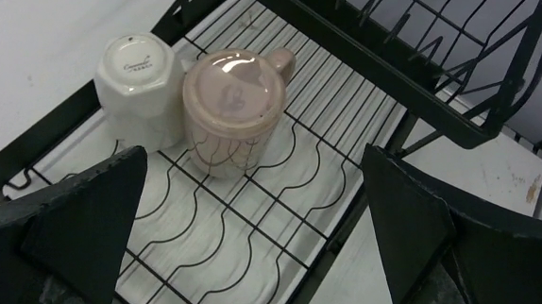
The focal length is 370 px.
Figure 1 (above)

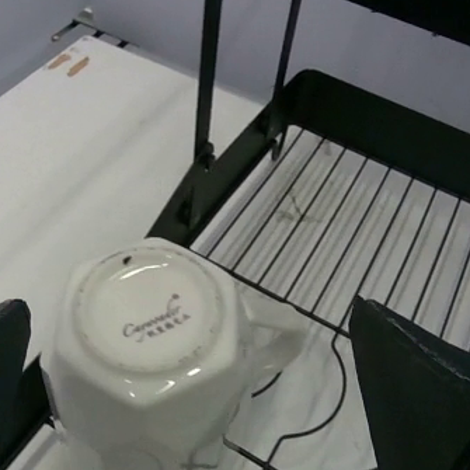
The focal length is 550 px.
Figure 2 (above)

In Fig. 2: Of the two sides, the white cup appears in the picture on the left.
